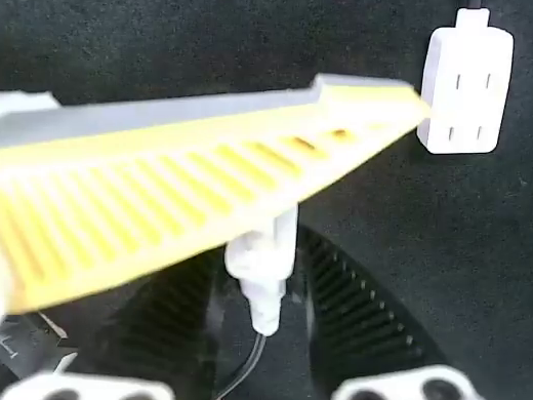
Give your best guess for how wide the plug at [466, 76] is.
3.3 centimetres
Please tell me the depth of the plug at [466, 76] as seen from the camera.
18.6 centimetres
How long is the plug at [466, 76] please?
5.8 centimetres
